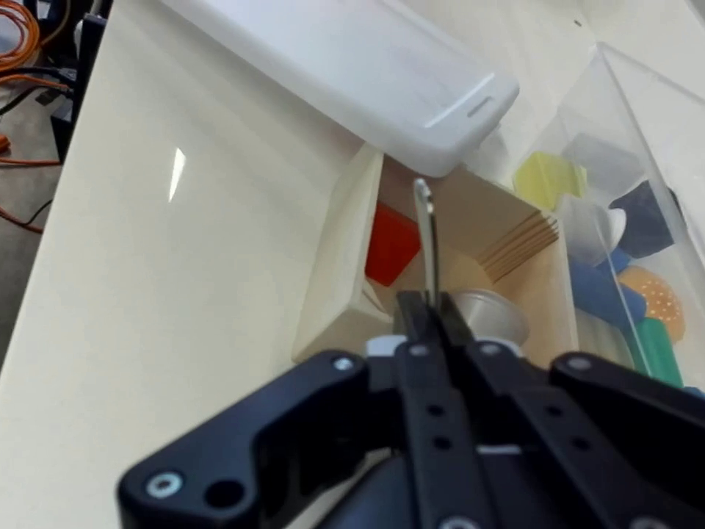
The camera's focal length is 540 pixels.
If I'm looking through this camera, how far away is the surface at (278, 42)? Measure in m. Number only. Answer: 0.296
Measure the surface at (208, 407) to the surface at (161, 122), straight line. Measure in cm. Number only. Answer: 16.7
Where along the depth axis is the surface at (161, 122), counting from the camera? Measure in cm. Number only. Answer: 30.5
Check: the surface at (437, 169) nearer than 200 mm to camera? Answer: no
